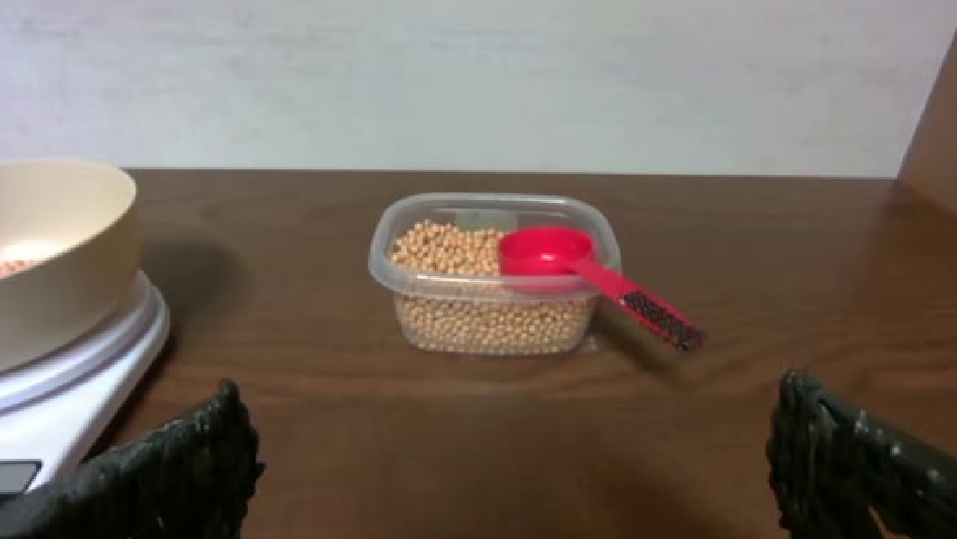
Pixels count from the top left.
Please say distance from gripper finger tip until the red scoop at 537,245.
28 centimetres

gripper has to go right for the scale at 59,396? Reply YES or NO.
NO

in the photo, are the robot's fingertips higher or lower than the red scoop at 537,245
lower

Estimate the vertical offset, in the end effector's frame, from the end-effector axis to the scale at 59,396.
down: 11 centimetres

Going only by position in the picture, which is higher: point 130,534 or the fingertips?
the fingertips

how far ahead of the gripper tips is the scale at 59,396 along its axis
14 centimetres

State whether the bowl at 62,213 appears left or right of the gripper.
left

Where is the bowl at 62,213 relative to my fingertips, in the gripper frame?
left: 30 centimetres, down: 5 centimetres and forward: 25 centimetres

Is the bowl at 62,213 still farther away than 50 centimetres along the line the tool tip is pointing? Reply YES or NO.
NO

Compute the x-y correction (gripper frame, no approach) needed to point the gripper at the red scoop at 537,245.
right: 2 centimetres and down: 8 centimetres

